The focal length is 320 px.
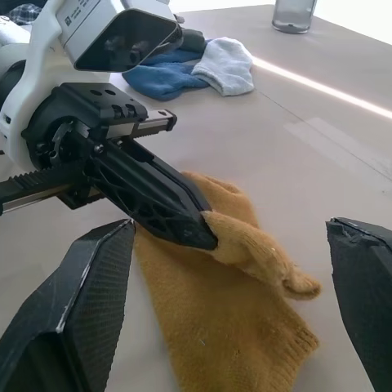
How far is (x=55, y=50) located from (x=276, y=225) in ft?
0.626

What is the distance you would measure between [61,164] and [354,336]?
146 millimetres

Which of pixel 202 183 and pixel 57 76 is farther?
pixel 202 183

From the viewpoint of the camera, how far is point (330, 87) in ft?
1.518

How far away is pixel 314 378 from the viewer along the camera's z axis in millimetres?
172

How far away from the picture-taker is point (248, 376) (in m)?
0.168

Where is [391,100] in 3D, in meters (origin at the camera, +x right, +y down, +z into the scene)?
(0.277, -0.136, 0.446)

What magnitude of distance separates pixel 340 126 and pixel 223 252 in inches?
12.14

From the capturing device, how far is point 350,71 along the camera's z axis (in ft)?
1.686

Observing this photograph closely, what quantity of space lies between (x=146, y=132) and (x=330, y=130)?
264mm

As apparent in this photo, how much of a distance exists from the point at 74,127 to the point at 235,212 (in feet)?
0.376

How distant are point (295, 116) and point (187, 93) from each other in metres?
0.143

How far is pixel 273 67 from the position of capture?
505 mm

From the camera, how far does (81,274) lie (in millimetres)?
68

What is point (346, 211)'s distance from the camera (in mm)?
275

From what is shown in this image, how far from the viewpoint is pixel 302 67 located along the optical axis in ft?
1.689

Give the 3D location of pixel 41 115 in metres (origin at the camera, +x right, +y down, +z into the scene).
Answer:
(-0.076, -0.040, 0.159)

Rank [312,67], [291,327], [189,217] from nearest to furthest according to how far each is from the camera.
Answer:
1. [189,217]
2. [291,327]
3. [312,67]

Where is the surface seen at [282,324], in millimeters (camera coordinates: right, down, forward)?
(52, 77, 190)

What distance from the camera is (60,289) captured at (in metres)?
0.065

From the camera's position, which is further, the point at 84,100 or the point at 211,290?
the point at 211,290

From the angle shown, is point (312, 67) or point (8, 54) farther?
point (312, 67)

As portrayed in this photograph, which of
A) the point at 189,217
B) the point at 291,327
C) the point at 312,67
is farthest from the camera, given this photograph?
the point at 312,67
